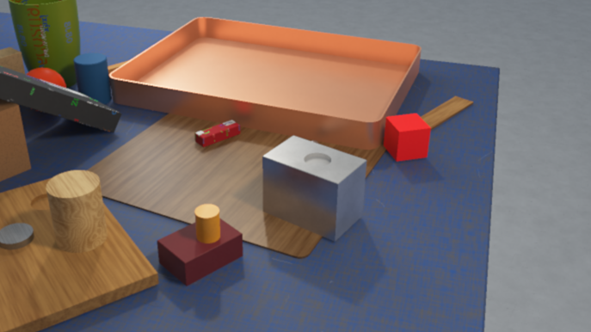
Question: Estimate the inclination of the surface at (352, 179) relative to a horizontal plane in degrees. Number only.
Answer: 89

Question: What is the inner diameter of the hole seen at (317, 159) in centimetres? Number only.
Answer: 3

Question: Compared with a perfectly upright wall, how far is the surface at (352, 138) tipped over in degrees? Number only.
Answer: 0

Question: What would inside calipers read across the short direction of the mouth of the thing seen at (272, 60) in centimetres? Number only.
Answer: 27

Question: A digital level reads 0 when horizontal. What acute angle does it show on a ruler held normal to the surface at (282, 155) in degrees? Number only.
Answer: 90

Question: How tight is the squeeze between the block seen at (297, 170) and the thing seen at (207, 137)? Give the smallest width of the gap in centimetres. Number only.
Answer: 13

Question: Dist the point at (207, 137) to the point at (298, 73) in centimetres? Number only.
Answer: 24

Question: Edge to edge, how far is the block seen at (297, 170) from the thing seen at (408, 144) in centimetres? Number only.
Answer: 12

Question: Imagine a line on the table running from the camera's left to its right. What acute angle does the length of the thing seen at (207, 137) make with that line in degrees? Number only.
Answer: 40

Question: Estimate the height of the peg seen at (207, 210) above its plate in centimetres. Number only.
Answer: 3

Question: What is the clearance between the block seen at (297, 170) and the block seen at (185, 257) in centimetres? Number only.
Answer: 6

